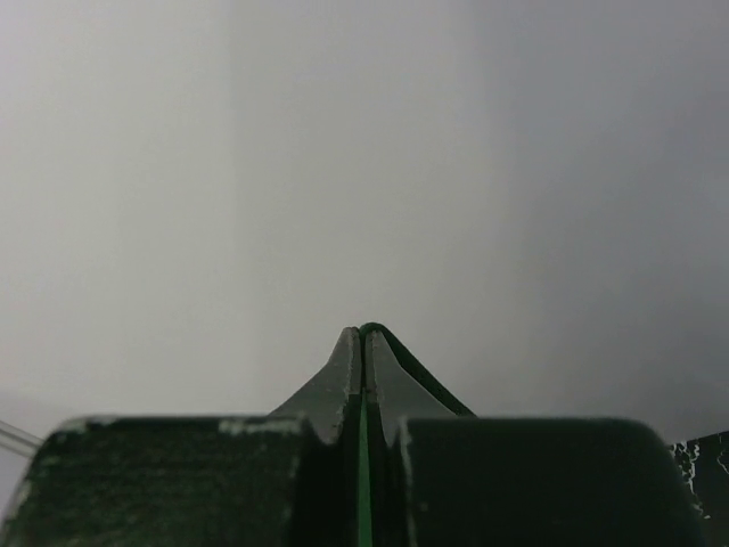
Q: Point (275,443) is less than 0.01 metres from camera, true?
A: No.
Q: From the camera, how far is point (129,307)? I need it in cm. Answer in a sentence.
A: The distance between the lens and point (129,307) is 54.8 centimetres.
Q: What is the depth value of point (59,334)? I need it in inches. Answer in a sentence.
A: From where the picture was taken, point (59,334) is about 23.9 inches away.
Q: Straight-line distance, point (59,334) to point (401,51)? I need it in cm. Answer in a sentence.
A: In the real scene, point (59,334) and point (401,51) are separated by 58.7 centimetres, point to point.
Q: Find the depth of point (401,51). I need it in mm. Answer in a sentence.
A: The distance from the camera to point (401,51) is 316 millimetres.
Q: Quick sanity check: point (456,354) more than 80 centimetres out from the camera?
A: No.
